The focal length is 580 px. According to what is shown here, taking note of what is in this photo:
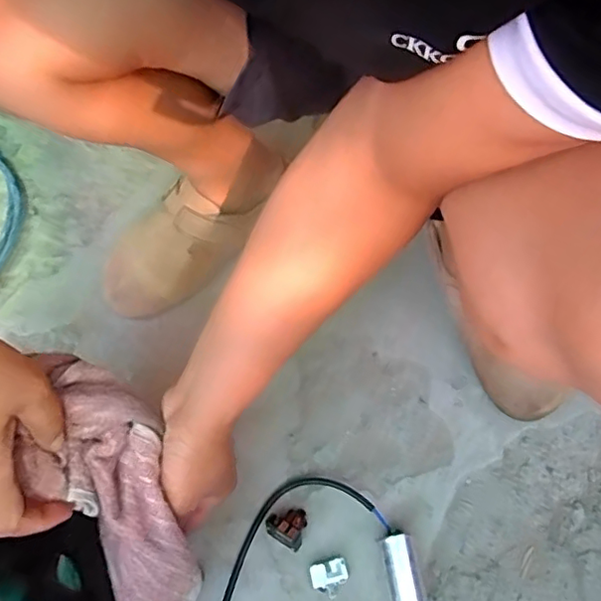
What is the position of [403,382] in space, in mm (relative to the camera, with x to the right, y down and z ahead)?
(107, 84, 585)

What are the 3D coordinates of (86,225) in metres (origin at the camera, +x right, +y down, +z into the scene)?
(-0.243, -0.086, 0.691)

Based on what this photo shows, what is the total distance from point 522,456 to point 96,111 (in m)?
0.47

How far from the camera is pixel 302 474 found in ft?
1.81

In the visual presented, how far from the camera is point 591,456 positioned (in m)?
0.55

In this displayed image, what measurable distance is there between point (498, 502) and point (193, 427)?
1.026ft

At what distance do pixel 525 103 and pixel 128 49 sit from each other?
20.7 cm

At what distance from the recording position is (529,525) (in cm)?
52.7

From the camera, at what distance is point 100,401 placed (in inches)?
15.61

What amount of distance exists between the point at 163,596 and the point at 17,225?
0.47 meters

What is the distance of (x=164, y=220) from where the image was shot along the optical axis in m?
0.62

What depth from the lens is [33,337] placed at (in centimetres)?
63.0

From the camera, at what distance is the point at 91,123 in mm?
332

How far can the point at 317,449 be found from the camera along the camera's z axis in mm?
562

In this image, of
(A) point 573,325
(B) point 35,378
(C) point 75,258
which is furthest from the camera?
(C) point 75,258

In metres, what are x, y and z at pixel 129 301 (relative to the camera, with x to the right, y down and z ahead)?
(-0.171, 0.001, 0.604)

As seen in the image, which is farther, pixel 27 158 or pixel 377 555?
pixel 27 158

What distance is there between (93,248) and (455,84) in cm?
53.3

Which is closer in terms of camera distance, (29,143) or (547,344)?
(547,344)

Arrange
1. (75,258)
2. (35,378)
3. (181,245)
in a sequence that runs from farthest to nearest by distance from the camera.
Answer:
(75,258) > (181,245) > (35,378)

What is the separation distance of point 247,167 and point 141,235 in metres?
0.14

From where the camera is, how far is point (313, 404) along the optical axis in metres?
0.58

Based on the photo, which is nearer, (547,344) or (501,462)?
(547,344)
